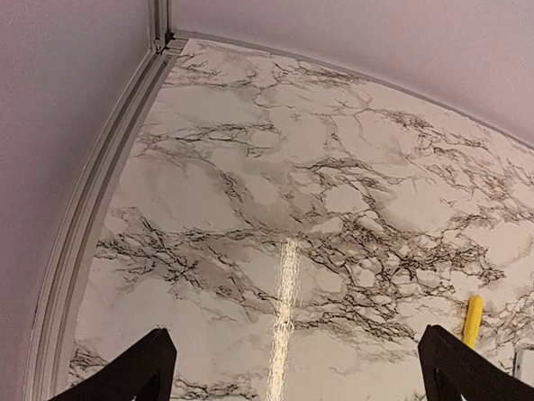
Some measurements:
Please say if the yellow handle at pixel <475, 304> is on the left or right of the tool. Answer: right
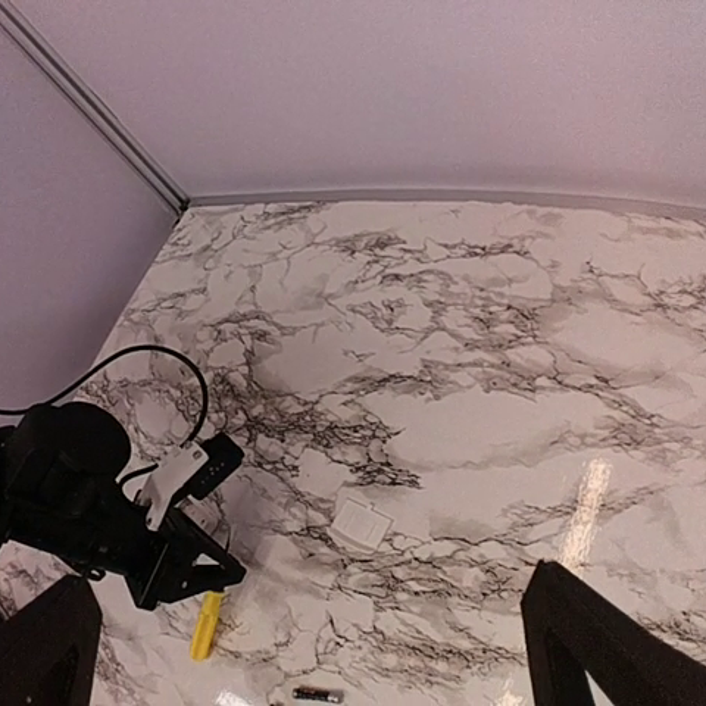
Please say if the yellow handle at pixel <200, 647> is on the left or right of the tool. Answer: left
